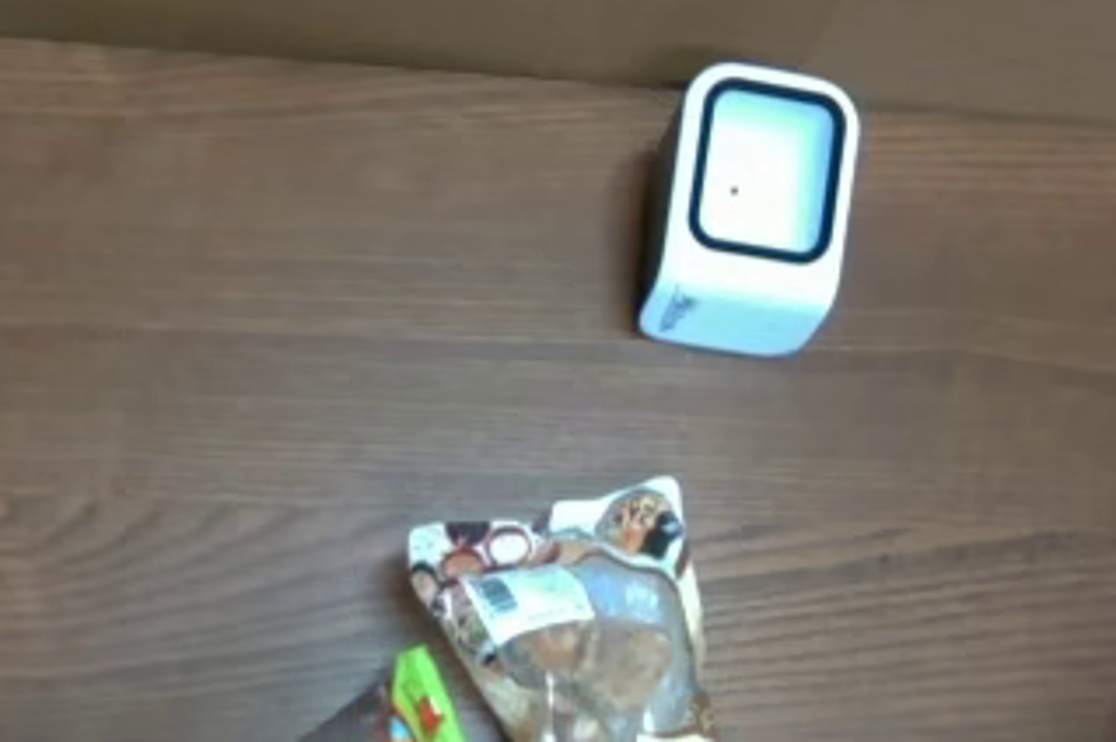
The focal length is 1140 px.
Cutting the print down the middle and keeping only the right piece, would you still have most of the white barcode scanner?
1. no
2. yes
=> 2
In the picture, is moving to the white barcode scanner from the centre a move towards or away from the right edge?
1. towards
2. away from
=> 1
